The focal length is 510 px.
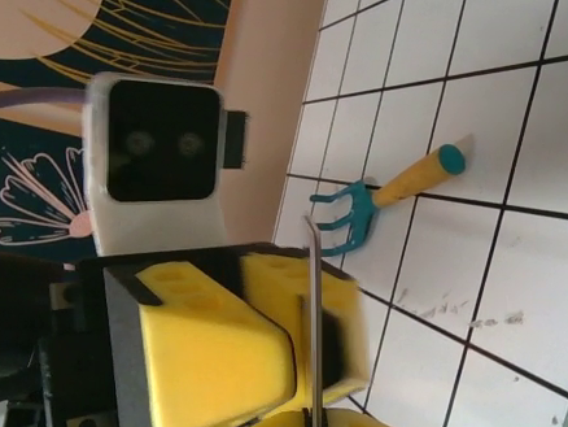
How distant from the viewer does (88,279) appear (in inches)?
6.68

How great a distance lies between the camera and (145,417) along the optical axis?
123mm

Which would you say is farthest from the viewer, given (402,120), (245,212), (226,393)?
(245,212)

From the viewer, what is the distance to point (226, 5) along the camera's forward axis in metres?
0.742

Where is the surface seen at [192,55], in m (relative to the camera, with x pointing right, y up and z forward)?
(-0.126, 0.218, 0.734)

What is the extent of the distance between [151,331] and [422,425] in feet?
1.056

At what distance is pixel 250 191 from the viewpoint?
77.5 cm

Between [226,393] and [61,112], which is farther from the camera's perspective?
[61,112]

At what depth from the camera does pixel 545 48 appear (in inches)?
13.67

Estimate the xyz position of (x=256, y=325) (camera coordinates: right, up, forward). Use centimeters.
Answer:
(-0.6, -2.6, 11.7)

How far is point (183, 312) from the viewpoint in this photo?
0.121 metres

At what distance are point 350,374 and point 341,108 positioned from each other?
0.513 meters

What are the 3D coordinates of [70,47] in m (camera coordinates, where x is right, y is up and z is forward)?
(-0.272, 0.211, 0.681)

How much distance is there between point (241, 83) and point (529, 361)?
1.884ft

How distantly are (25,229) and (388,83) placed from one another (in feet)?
1.617

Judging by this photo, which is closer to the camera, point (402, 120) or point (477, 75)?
point (477, 75)

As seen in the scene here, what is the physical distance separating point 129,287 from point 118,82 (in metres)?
0.074

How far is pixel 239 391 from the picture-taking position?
0.114 meters

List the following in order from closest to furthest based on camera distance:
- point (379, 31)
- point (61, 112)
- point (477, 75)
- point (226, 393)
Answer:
point (226, 393), point (477, 75), point (379, 31), point (61, 112)

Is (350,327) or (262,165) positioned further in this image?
(262,165)

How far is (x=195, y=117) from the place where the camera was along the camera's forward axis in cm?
18.8

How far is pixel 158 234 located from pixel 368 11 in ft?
1.597

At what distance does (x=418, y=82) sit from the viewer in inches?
18.75
